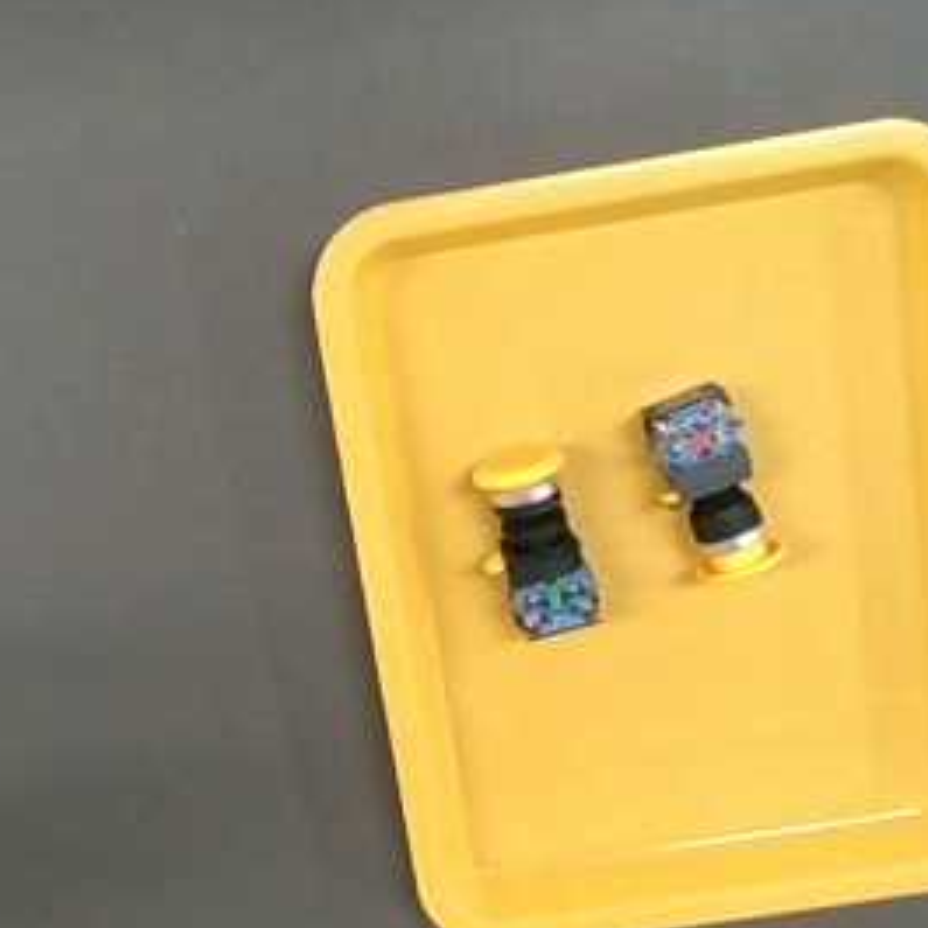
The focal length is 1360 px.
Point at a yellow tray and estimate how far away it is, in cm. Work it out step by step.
Position in the image: (789, 740)
Endpoints: (632, 166), (756, 912)
Apparent span = √((756 − 632)² + (912 − 166)²) = 756 px
Real span ≈ 33.1 cm
Distance from the camera = focal length × real span ÷ apparent span = 1360 × 33.1 ÷ 756 = 59.5 cm
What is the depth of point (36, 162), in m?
0.568
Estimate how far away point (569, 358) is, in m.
0.575
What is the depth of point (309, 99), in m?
0.557
